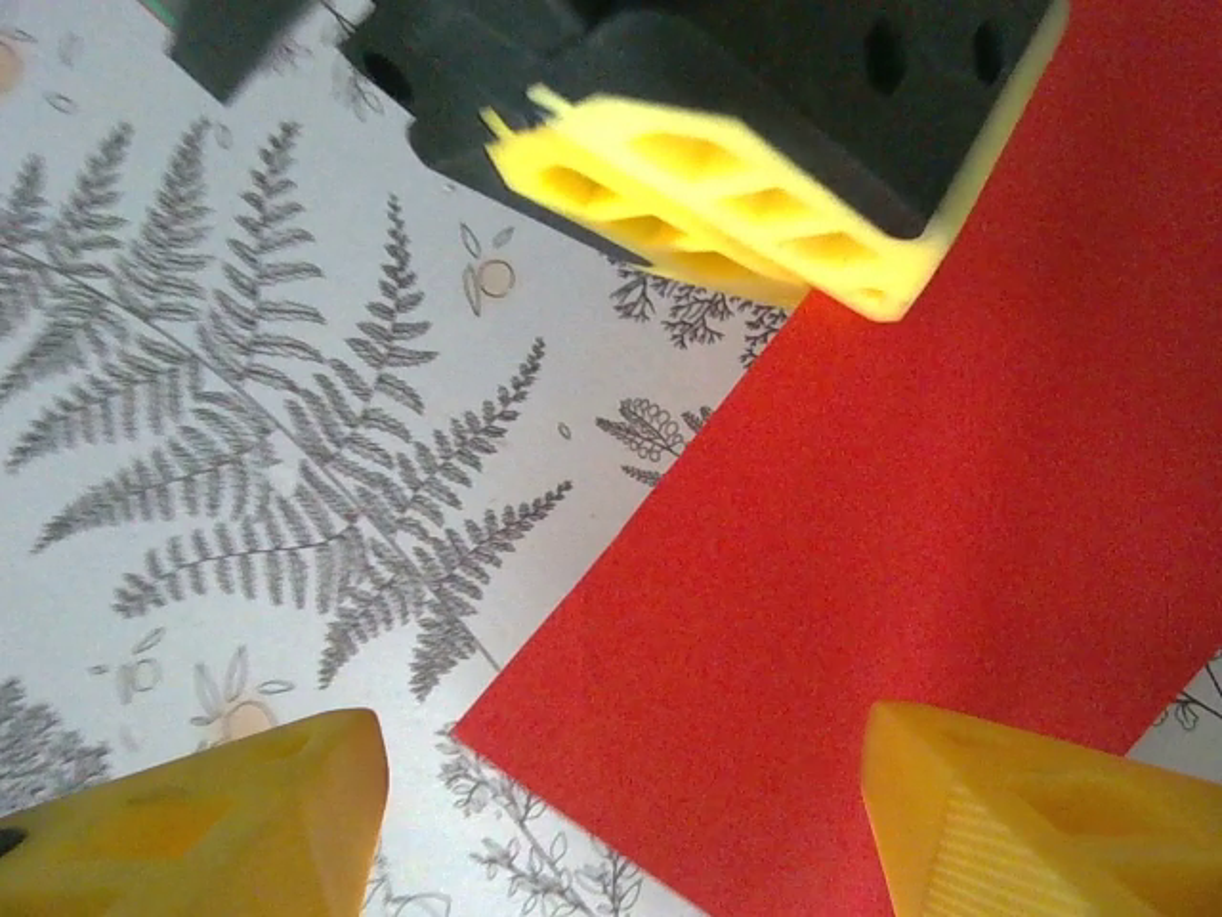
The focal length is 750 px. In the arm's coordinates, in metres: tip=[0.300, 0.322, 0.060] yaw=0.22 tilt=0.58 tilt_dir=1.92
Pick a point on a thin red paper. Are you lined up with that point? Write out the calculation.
Thin red paper: pixel (951, 507)
Where the gripper would land: (641, 694)
Offset right in the image ≈ 0.053 m
Offset up in the image ≈ 0.030 m
Image right, in the arm's axes = (cos(yaw), sin(yaw)) = (cos(0.22), sin(0.22)) = (0.976, 0.218)
Image up, in the arm's axes = (-sin(yaw), cos(yaw)) = (-0.218, 0.976)
Move = offset right · image right + offset up · image up = 0.053 · (0.976, 0.218) + 0.030 · (-0.218, 0.976) = (0.045, 0.041) m
New position = tip + move = (0.300, 0.322) + (0.045, 0.041) = (0.345, 0.363) m
Length of the move = √(0.045² + 0.041²) = 0.061 m
Lined up (within 0.02 m)? 0.061 ≥ 0.02, so no
